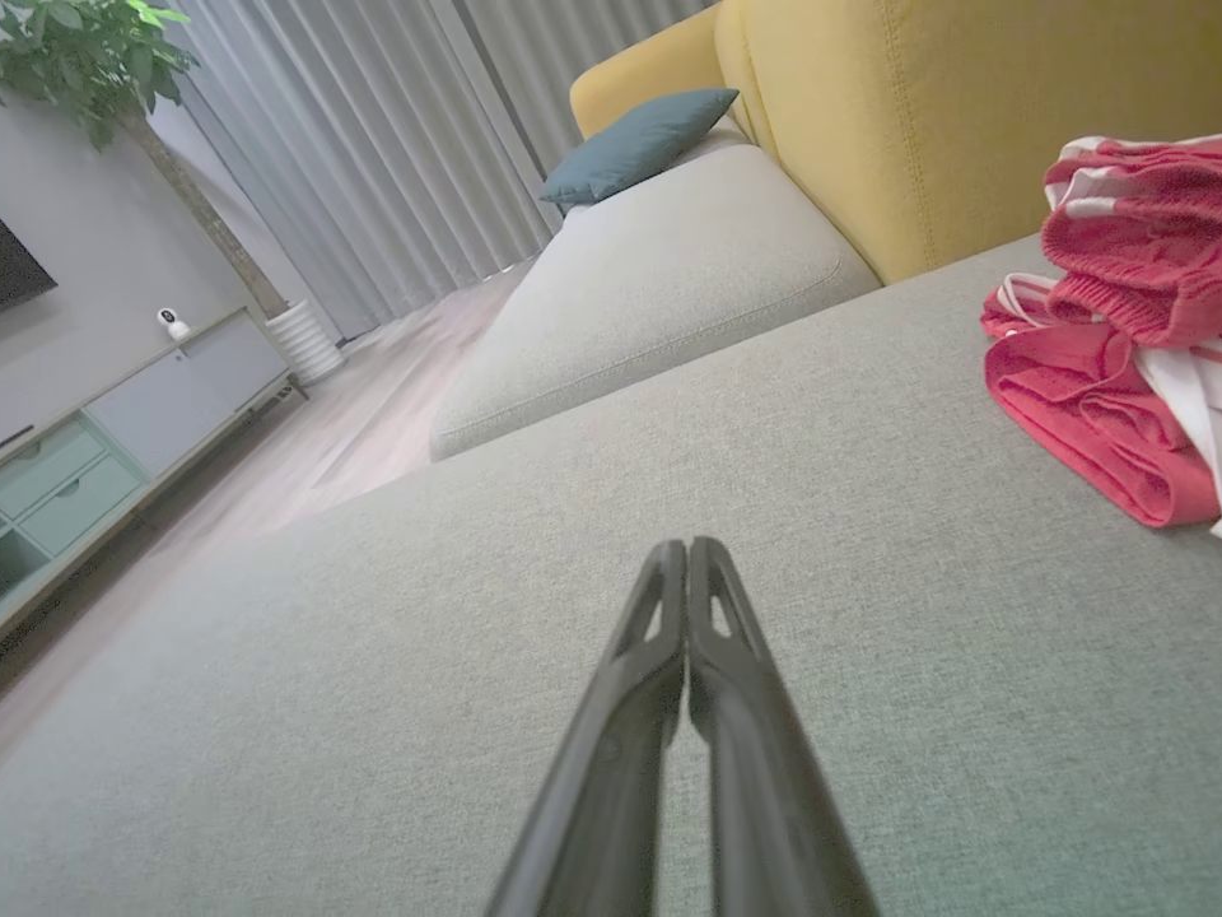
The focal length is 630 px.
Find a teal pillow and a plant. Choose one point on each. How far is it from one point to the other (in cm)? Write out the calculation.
Teal pillow: at (625, 154), depth ≈ 158.3 cm
Plant: at (83, 59), depth ≈ 243.1 cm
Difference across the image ≈ 253.8 cm
Depth difference = 243.1 - 158.3 = 84.8 cm
Distance = √(difference across the image² + depth difference²) = √(253.8² + 84.8²) = 267.6 cm
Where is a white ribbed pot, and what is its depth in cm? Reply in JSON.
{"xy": [298, 333], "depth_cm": 318.6}
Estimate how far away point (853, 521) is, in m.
0.260
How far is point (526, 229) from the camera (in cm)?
366.8
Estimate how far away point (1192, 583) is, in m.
0.189
